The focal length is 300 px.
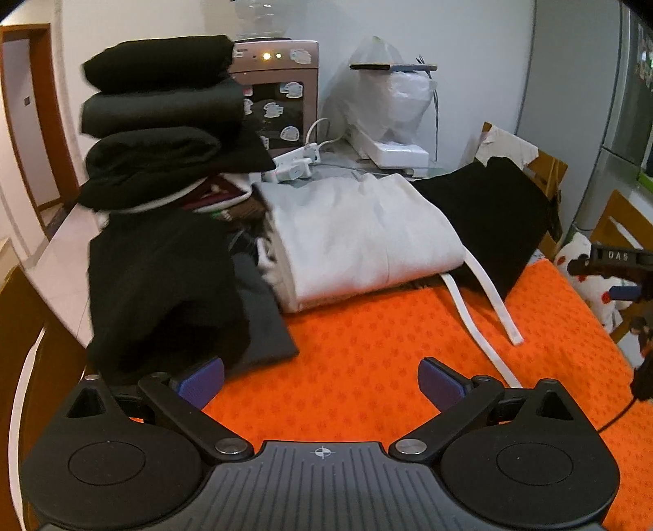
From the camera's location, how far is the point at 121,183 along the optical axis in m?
0.309

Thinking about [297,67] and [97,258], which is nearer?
[97,258]

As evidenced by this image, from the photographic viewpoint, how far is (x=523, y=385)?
1.049ft

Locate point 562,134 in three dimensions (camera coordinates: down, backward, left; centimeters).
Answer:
(-64.6, -90.0, -103.8)

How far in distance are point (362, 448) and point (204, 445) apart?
0.036 m

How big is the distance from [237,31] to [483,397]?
93.5 centimetres

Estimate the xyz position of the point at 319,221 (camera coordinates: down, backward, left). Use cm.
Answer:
(-8.5, -41.5, 0.6)

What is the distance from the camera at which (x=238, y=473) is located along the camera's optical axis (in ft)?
0.169

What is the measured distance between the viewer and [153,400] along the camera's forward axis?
76mm

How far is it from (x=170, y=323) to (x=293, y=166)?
0.539m

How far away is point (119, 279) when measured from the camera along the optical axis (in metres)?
0.254

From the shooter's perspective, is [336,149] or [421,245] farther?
[336,149]

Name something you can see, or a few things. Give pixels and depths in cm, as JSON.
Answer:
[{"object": "orange mat", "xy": [367, 368], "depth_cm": 34.5}, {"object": "stickered appliance", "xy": [278, 90], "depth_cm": 67.7}, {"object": "power strip", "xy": [294, 163], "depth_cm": 69.8}, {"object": "loose dark garment", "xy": [163, 286], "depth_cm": 22.8}, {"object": "folded white garment", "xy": [359, 237], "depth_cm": 39.3}, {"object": "black folded cloth", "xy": [490, 213], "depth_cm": 45.8}]

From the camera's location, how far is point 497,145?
1021 millimetres

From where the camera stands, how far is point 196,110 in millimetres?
293

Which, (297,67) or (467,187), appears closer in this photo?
(467,187)

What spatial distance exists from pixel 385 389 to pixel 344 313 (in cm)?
12.0

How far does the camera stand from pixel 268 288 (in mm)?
379
